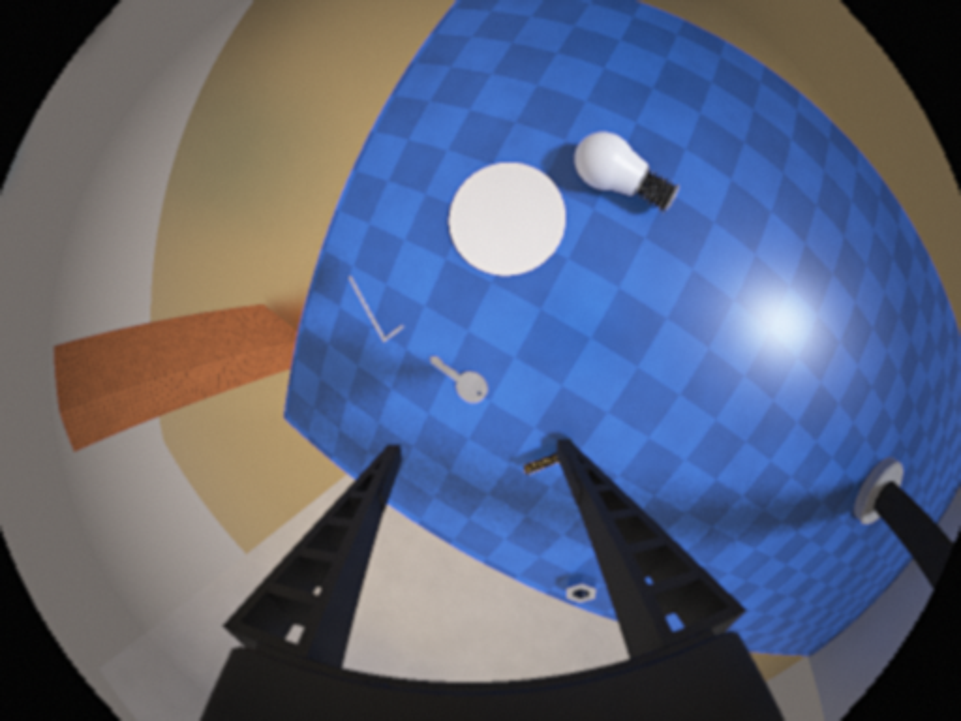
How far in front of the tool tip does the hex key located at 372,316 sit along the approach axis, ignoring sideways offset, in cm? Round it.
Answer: 17
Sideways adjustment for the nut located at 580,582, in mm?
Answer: right 109
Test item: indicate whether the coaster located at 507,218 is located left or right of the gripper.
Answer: right
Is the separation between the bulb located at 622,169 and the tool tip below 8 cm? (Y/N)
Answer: N
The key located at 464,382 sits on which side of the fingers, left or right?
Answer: left
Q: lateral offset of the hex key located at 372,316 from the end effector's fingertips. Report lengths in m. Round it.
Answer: left 0.10
